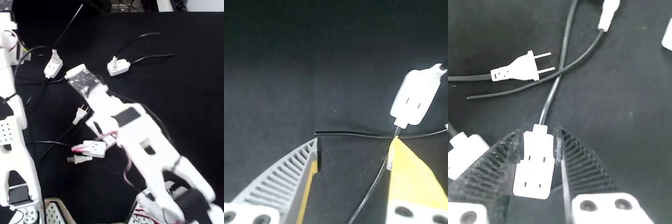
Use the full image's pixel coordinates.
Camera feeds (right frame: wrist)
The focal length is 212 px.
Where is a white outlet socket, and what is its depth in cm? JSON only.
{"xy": [533, 165], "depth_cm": 16.9}
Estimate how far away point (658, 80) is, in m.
0.198
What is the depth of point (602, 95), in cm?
19.3
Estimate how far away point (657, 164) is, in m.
0.201
